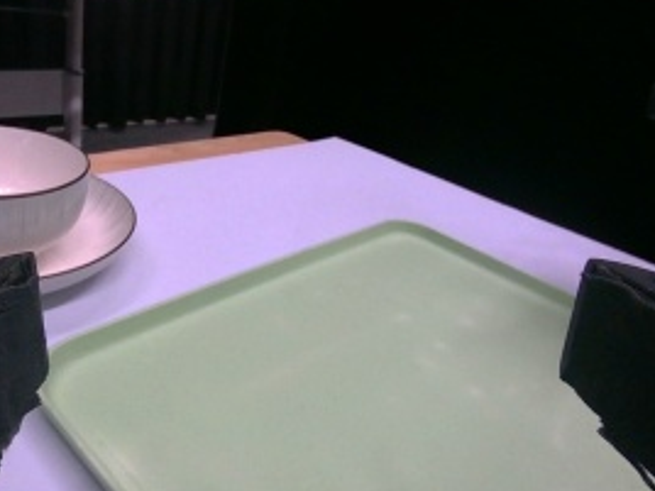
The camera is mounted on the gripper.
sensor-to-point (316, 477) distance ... 24 cm
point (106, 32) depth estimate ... 220 cm
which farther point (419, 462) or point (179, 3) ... Point (179, 3)
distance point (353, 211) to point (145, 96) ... 227 cm
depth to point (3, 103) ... 168 cm
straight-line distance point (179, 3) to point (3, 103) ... 107 cm
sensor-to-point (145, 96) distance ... 251 cm
